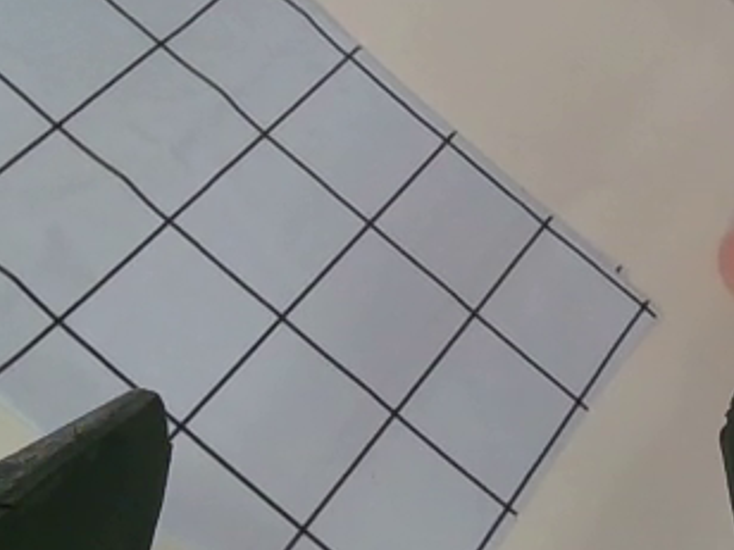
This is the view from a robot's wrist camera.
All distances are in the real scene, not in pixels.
point-to-point distance point (208, 117)–point (713, 384): 14.1 inches.
est. distance point (103, 479) to point (680, 436): 19.8 inches.
excess range of point (680, 436) relative to point (103, 479): 17.3 inches.
Distance (point (308, 396), point (120, 89)): 8.2 inches.
point (208, 117) z distance from camera: 22.2 inches.
point (120, 89) distance from viewpoint: 21.8 inches.
